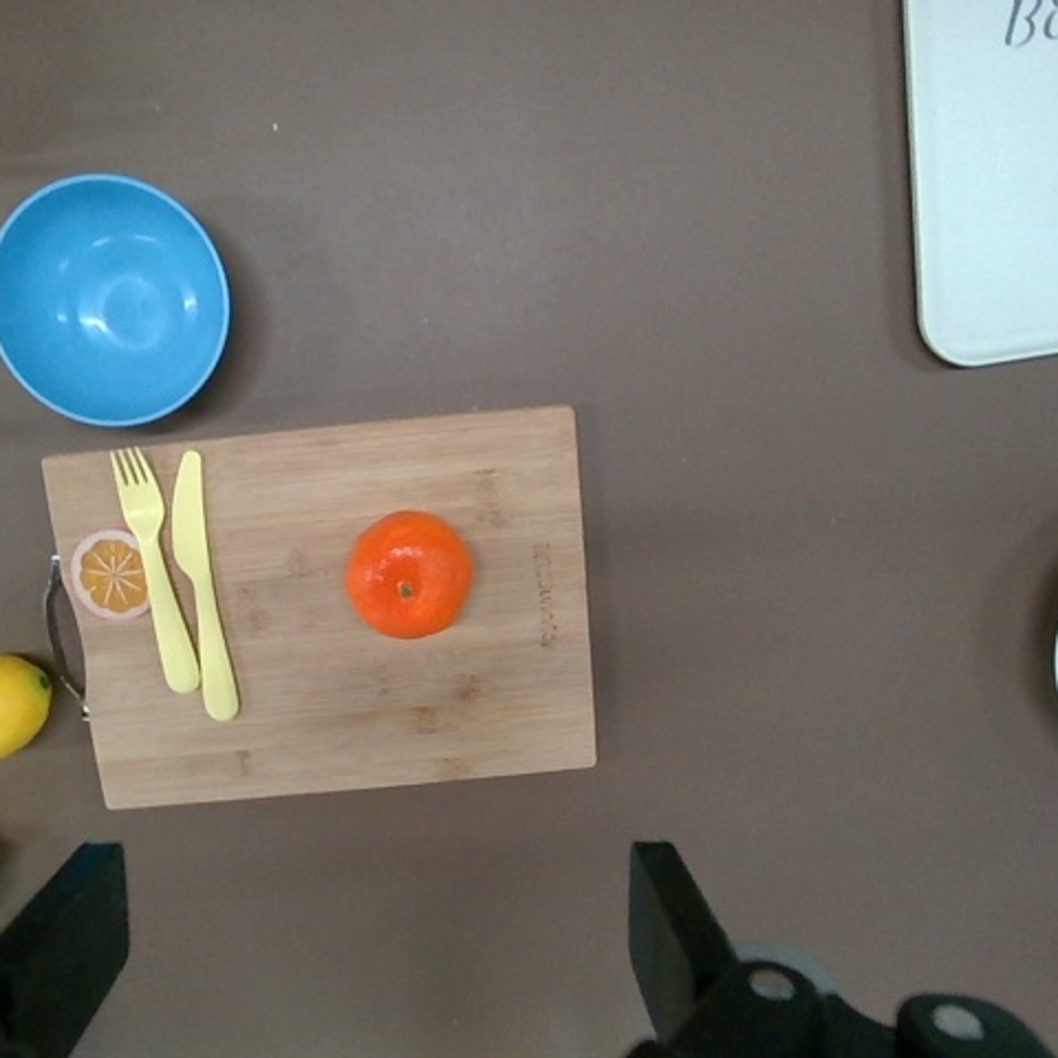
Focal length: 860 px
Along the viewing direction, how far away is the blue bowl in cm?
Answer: 50.7
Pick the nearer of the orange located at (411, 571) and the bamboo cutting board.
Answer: orange
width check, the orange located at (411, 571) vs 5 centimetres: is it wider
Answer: yes
